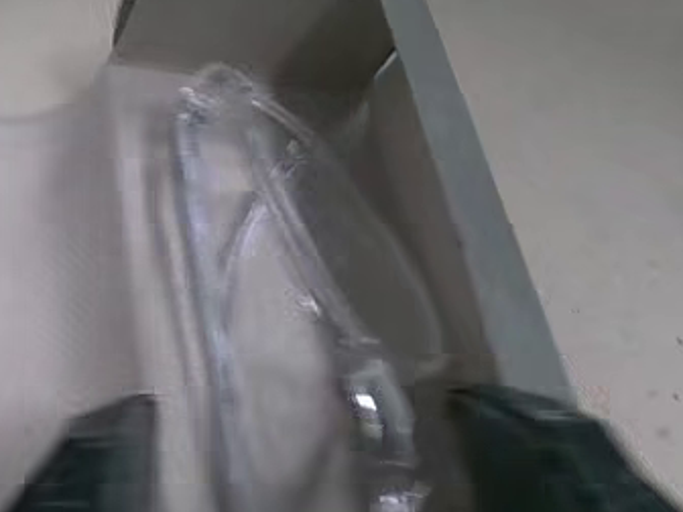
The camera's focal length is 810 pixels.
Relative to the camera, point (90, 289) sits at a depth of 4.9 in.
In this image, the depth of point (582, 72) is roughly 6.9 in.
Looking through the camera, point (431, 358) is about 5.1 in away.
Looking through the camera, point (98, 59) is about 6.0 in away.
